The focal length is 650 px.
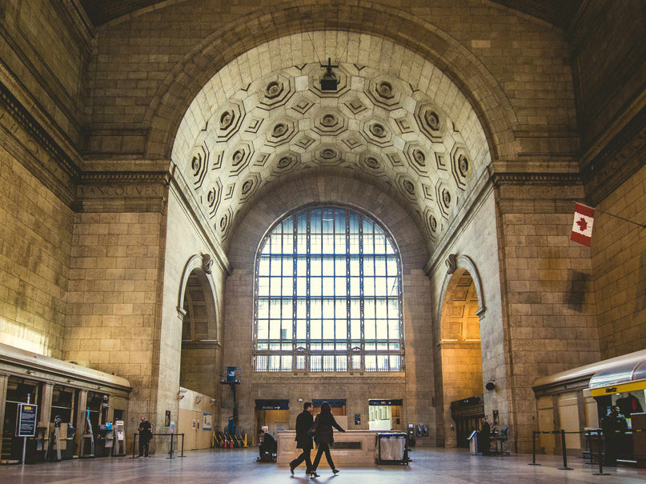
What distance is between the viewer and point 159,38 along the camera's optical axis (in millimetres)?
21882

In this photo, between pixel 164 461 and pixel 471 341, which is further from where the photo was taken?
pixel 471 341

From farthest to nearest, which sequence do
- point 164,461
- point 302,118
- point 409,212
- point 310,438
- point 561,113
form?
point 409,212 → point 302,118 → point 561,113 → point 164,461 → point 310,438

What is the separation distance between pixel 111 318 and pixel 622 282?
47.8 ft

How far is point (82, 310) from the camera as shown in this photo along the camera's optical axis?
766 inches

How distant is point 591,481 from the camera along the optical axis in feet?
29.5

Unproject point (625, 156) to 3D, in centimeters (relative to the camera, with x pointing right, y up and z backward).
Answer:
(833, 236, -1788)

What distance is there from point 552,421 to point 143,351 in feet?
38.4

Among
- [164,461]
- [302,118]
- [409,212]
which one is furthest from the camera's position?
[409,212]

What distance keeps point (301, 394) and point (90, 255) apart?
1503 centimetres

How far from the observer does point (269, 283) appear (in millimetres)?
33617

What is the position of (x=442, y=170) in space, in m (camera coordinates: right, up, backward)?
(4.79, 2.86, -26.19)

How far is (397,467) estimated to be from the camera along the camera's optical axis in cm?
1323

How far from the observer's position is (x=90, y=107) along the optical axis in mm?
21131

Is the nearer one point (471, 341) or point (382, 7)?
point (382, 7)

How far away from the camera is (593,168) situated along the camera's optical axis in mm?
19746

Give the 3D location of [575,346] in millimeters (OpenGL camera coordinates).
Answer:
(7445, -3072, -19254)

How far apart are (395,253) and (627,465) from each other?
2254 centimetres

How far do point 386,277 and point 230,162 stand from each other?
36.0 feet

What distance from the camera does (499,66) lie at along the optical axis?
71.3 feet

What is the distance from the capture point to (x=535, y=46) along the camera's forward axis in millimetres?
21986

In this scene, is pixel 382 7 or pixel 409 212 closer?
pixel 382 7

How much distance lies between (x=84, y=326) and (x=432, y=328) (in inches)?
700
